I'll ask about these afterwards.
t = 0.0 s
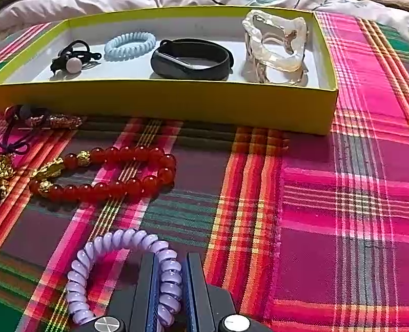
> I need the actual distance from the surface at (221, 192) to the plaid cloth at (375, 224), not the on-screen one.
3.4 inches
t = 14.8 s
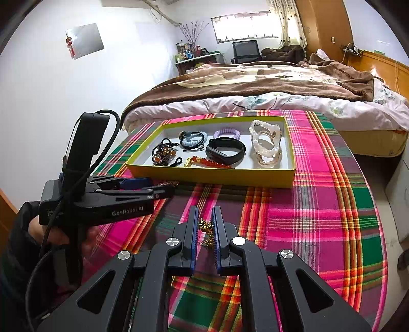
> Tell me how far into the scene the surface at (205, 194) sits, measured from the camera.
8.5 inches
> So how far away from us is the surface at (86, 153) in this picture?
4.3 inches
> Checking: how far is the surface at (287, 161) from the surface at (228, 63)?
109.0 inches
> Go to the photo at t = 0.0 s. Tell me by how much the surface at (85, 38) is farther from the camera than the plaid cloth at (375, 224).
7.2 inches
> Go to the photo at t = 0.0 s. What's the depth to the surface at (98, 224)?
6.2 inches
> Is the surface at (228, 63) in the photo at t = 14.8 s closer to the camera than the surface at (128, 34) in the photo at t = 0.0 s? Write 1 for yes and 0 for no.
0
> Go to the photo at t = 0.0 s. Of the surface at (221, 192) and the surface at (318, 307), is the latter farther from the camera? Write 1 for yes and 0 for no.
0
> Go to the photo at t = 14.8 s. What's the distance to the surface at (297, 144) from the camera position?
9.6 inches
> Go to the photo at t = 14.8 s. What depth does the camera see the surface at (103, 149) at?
50.7 inches
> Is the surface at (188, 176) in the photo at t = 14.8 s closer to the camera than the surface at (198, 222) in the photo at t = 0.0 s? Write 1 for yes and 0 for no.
0
